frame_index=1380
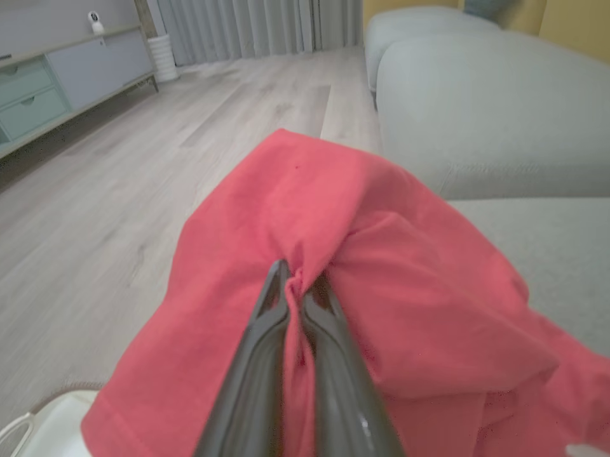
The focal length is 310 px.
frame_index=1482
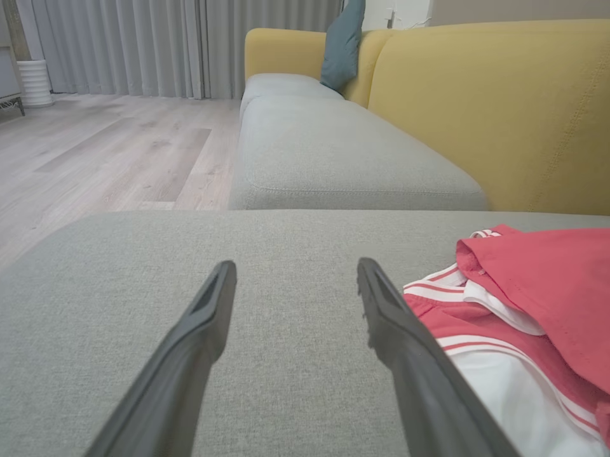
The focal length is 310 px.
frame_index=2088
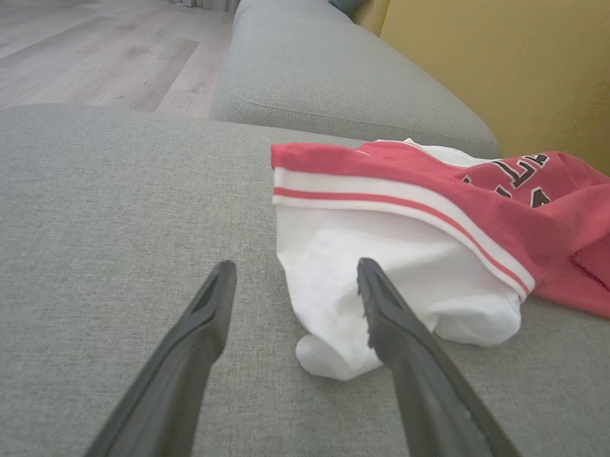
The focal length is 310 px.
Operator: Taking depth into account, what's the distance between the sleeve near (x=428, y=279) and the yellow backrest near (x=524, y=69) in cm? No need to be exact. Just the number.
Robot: 71
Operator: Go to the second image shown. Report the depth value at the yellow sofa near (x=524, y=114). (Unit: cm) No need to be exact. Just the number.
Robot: 66
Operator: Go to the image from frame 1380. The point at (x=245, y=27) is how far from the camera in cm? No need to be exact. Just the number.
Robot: 321
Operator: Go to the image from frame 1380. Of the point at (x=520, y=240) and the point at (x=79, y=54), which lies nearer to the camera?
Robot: point at (x=520, y=240)
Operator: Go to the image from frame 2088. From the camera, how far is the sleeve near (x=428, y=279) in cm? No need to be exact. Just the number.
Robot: 15
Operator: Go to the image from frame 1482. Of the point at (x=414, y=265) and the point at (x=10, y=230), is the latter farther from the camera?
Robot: yep
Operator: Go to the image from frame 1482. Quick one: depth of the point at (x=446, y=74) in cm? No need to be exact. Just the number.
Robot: 94
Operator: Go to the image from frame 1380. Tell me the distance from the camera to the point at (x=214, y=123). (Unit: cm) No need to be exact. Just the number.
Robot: 180
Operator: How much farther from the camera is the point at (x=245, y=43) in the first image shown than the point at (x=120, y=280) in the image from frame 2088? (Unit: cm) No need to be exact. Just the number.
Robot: 314
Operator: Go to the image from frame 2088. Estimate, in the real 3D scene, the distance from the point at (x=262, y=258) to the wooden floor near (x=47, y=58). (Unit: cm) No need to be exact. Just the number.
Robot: 179
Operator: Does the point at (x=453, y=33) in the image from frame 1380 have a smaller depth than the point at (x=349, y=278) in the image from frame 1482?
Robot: nope
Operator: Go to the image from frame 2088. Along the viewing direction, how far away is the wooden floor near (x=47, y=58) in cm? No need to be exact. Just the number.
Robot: 133
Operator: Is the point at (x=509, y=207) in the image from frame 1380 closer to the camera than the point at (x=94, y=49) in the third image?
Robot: yep
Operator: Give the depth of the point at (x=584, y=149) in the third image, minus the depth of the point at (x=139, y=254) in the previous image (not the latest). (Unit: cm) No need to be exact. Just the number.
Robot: 23
